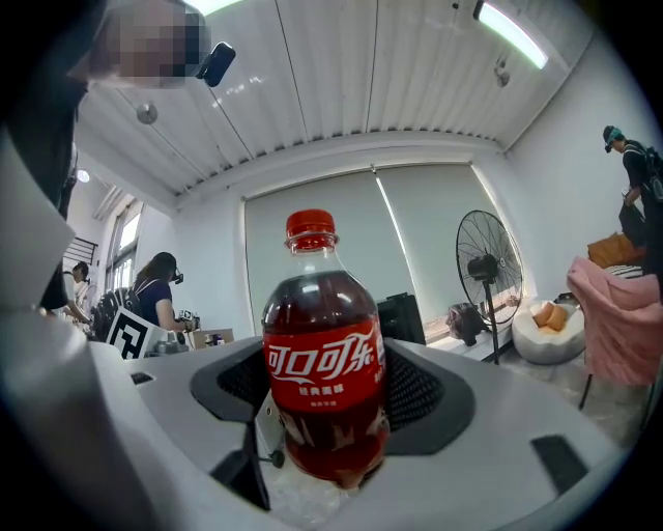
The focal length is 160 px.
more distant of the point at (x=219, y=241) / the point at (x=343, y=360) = The point at (x=219, y=241).
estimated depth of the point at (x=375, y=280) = 1.56 m.
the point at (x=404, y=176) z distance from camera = 1.81 m.
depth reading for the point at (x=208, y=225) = 1.63 m.
